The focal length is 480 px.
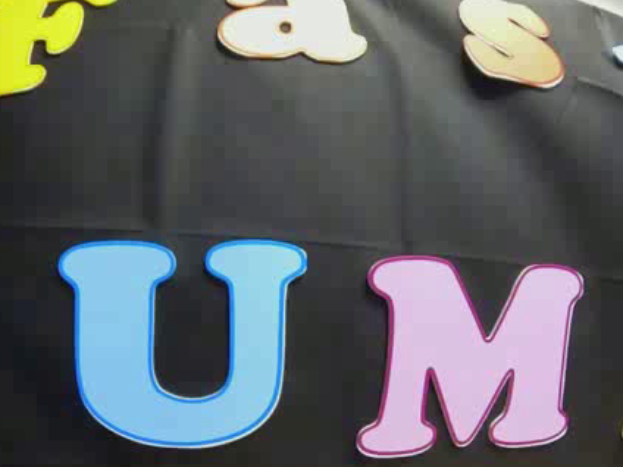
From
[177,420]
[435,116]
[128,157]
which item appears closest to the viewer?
[177,420]

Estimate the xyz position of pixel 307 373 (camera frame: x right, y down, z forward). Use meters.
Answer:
(-0.001, 0.204, 0.585)

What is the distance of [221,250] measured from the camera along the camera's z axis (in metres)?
0.60

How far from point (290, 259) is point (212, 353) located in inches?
6.73

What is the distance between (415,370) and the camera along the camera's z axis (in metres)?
0.60

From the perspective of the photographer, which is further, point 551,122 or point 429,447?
point 551,122

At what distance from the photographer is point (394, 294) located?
61.2 centimetres

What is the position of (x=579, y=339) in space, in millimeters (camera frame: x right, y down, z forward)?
(427, 156, 633)

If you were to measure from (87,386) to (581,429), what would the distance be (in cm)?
76.7

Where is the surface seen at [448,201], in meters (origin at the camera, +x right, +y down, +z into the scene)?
(0.196, -0.056, 0.652)

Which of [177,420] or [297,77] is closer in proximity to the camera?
[177,420]

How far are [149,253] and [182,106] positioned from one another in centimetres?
24.9

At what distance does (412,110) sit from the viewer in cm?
68.3

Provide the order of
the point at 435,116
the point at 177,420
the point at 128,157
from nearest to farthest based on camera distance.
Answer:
1. the point at 177,420
2. the point at 128,157
3. the point at 435,116

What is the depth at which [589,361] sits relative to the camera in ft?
2.07

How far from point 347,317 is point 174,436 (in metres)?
0.29

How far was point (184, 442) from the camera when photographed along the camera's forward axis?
0.55 metres

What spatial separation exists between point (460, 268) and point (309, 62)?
408mm

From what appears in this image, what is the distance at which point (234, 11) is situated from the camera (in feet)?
2.35

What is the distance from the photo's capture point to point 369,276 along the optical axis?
615mm

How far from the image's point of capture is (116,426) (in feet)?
1.77

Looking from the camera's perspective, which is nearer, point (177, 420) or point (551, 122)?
point (177, 420)

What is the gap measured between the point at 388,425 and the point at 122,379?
368 millimetres
